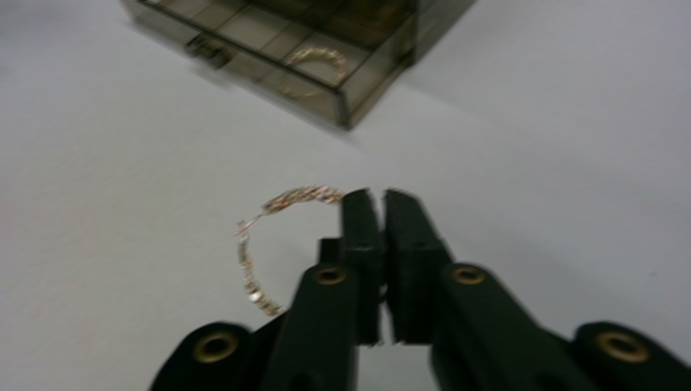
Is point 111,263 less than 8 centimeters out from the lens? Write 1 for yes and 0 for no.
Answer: 0
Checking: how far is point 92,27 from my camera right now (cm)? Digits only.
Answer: 29.8
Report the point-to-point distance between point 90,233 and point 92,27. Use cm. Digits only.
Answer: 21.3
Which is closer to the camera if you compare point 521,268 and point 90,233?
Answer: point 521,268
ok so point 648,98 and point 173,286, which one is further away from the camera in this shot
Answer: point 648,98
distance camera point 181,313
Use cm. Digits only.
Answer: 16.1
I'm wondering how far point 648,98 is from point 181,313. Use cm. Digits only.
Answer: 27.4
